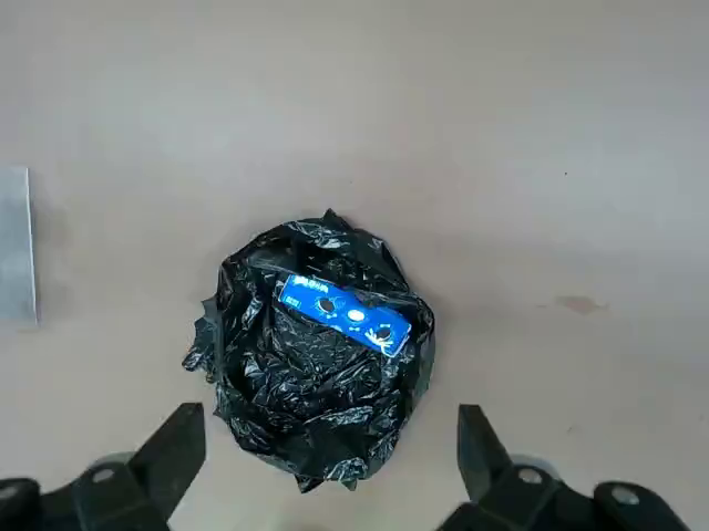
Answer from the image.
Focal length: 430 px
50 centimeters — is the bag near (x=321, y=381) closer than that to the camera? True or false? false
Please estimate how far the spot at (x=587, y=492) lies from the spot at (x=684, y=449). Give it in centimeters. 16.5 centimeters
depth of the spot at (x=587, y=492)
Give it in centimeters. 69.5 centimeters
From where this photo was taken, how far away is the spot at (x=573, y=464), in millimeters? 685 millimeters
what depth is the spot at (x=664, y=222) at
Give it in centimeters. 61.0 centimeters
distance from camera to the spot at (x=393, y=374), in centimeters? 63.3 centimeters
